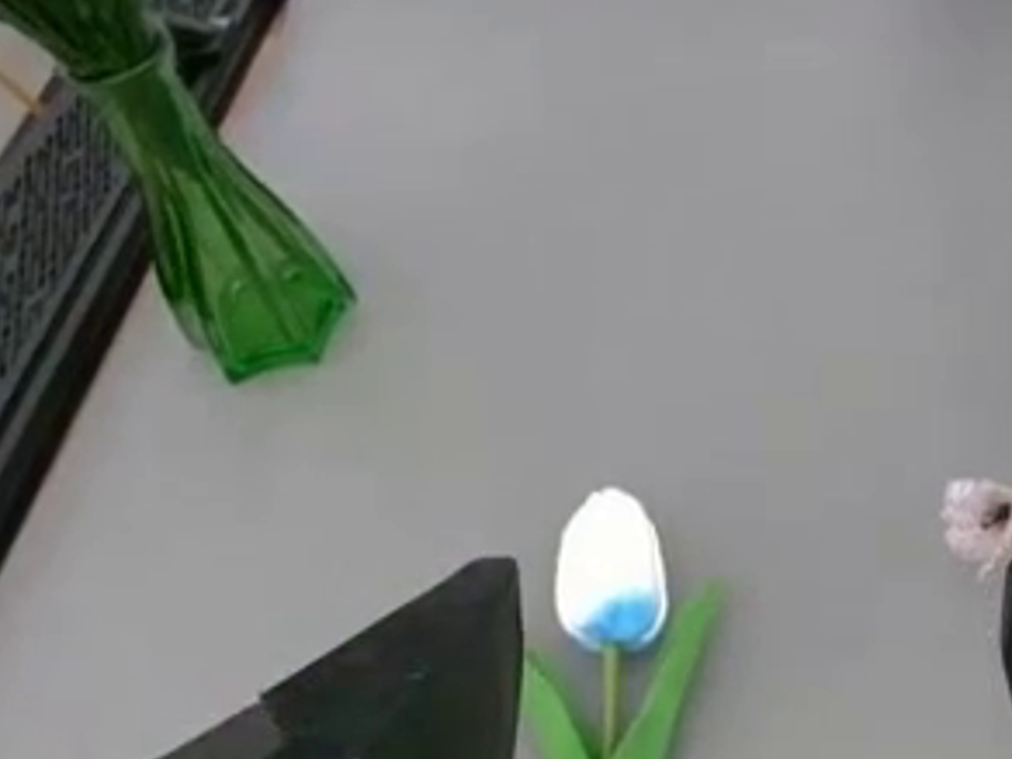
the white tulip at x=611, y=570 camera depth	0.324 m
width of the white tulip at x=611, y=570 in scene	0.033 m
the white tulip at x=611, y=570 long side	0.049 m
